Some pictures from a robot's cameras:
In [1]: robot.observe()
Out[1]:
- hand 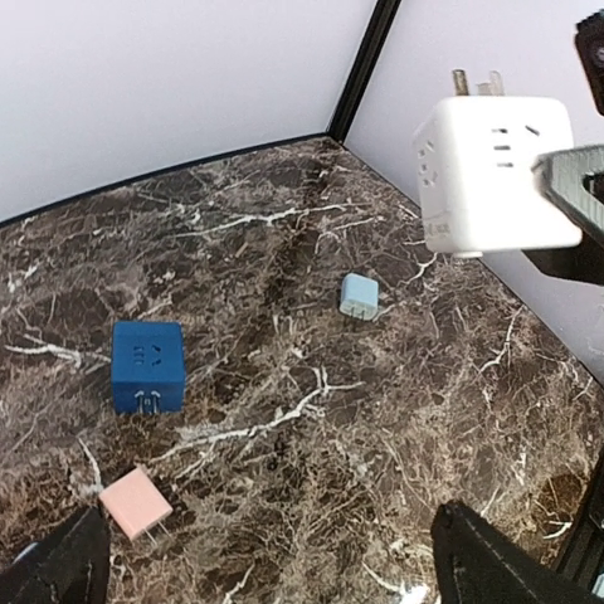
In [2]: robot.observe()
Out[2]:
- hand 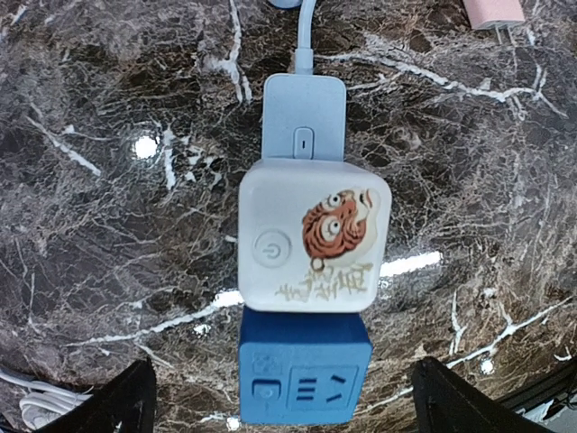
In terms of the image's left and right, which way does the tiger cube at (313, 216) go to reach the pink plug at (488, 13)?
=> Right.
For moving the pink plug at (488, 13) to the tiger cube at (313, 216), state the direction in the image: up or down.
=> Down.
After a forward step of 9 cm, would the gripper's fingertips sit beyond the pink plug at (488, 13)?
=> No.
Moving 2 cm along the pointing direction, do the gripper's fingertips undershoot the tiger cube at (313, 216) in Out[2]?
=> Yes.
